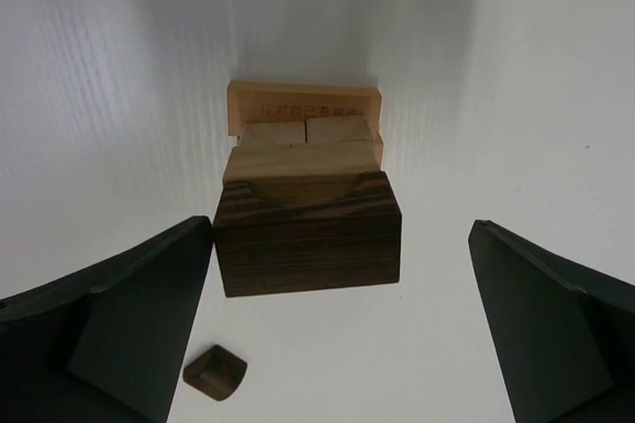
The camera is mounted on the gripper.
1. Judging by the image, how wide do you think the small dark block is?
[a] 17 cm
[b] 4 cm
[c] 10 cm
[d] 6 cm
b
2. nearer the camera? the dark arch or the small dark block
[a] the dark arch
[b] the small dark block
a
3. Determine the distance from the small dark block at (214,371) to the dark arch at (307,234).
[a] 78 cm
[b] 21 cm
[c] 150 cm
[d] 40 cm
b
